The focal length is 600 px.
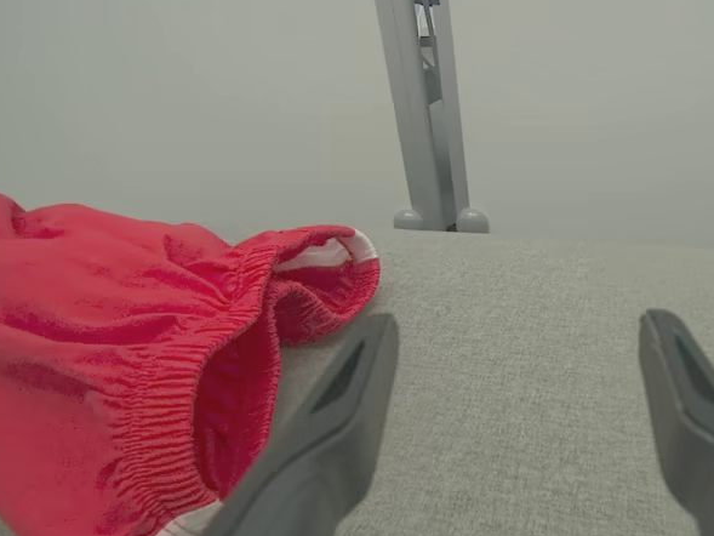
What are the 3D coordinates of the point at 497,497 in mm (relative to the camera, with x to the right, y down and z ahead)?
(46, 76, 197)

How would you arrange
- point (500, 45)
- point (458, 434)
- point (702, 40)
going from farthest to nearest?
point (500, 45) → point (702, 40) → point (458, 434)

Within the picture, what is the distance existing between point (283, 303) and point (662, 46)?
1.461 feet

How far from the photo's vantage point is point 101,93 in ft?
2.661

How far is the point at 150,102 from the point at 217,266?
0.593 metres

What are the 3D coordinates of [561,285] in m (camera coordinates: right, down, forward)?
(0.108, 0.010, 0.309)

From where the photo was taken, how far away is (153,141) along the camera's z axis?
2.692ft

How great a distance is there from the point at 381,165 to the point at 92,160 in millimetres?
406

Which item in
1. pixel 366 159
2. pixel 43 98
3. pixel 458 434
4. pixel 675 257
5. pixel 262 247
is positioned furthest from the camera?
pixel 43 98

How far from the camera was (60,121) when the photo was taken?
2.837 feet

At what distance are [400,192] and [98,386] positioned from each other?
54.1cm

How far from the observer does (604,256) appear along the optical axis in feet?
1.091

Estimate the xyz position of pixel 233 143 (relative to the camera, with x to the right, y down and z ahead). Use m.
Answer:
(-0.144, -0.151, 0.773)

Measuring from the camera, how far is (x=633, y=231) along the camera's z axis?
613mm

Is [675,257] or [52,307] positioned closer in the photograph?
[52,307]

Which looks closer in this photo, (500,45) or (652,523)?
(652,523)

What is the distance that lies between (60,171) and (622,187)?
2.439 ft

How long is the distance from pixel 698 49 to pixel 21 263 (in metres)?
0.529

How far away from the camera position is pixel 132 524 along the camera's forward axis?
0.188 metres

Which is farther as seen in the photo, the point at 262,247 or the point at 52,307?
the point at 262,247

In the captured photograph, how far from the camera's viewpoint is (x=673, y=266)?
0.309 metres

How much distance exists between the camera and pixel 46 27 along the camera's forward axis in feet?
2.575

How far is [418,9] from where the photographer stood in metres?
0.600
